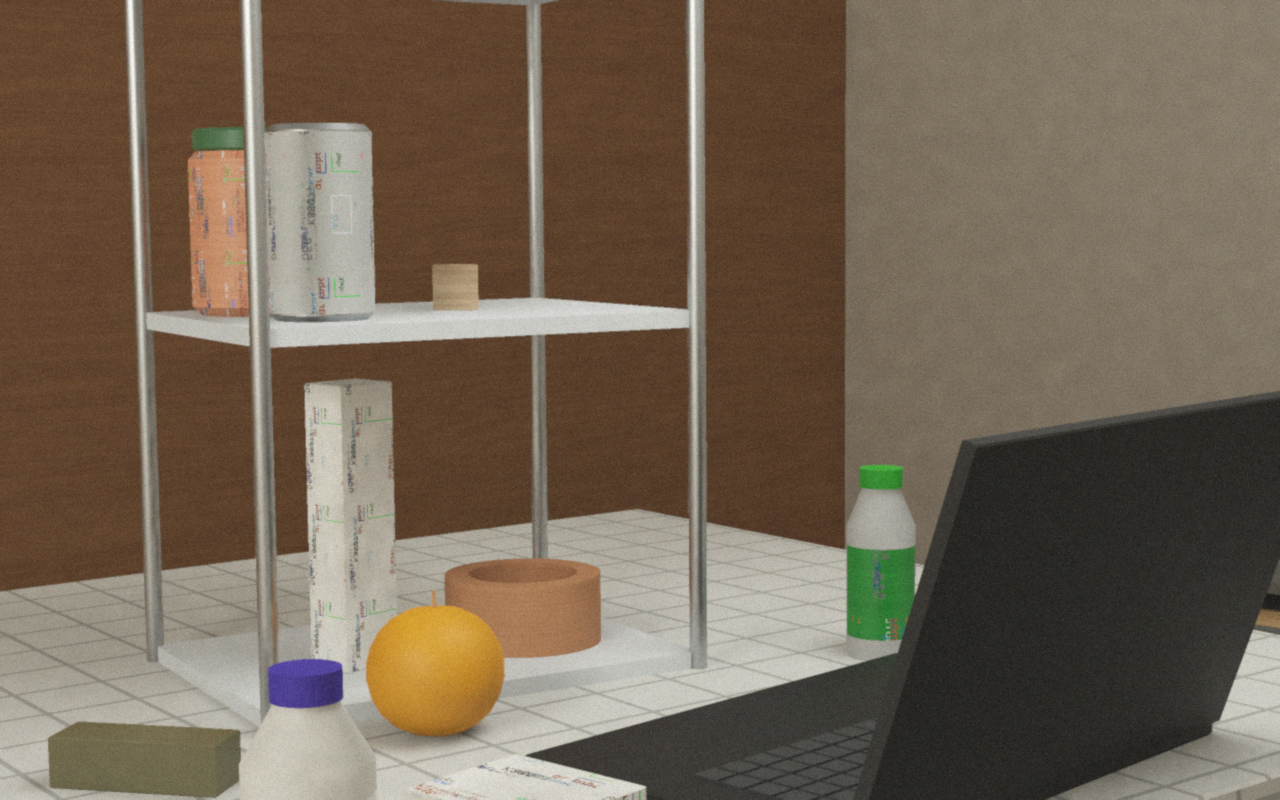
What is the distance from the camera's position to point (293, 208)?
118.5 centimetres

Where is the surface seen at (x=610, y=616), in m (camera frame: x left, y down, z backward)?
(0.023, 0.166, -1.483)

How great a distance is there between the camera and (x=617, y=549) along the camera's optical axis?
1.770 metres

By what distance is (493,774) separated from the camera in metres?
0.982

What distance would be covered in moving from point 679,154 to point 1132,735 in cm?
393.8

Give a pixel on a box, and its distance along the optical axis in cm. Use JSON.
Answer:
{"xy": [350, 516], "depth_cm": 125.4}

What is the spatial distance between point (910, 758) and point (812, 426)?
446.8 cm

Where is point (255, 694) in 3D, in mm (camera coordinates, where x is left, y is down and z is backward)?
(241, 184, -1210)

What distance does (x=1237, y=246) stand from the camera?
14.962 feet

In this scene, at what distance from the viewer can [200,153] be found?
4.133 feet

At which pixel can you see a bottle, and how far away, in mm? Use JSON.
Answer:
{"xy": [879, 564], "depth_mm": 1321}

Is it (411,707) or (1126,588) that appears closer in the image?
(1126,588)

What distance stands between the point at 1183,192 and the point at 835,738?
3.815 metres

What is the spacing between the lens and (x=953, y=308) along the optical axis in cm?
515.7

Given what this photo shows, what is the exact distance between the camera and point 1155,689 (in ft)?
3.483

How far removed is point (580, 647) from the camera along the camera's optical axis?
1319 mm

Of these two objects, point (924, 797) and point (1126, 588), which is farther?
point (1126, 588)

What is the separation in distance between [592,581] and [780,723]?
0.780 feet

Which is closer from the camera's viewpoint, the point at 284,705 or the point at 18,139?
the point at 284,705
